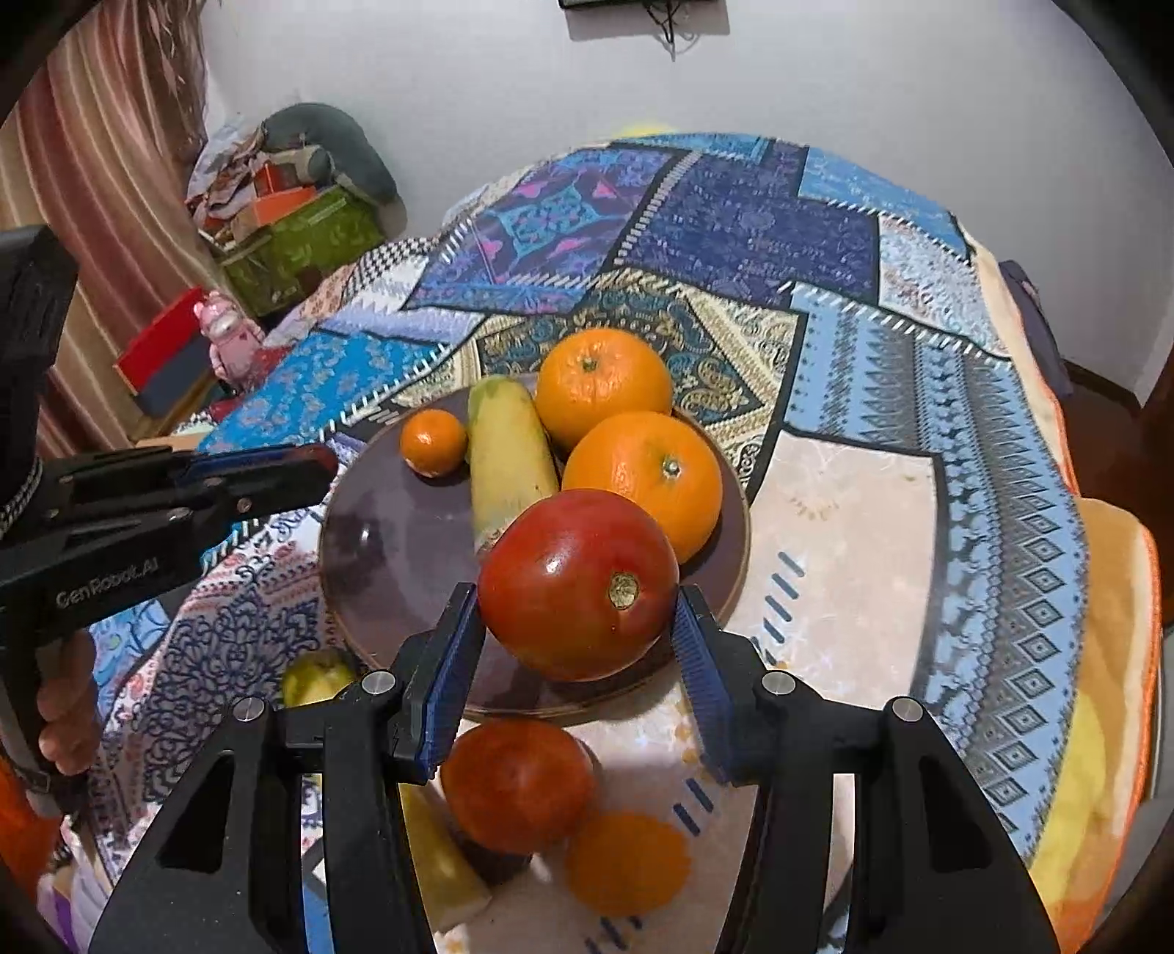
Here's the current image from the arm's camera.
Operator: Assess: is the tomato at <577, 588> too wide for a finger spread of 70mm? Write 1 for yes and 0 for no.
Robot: 0
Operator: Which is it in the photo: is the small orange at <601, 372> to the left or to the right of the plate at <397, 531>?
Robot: right
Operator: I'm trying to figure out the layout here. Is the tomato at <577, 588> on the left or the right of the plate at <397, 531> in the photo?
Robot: right
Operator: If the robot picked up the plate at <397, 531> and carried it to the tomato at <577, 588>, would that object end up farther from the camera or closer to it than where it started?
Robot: closer
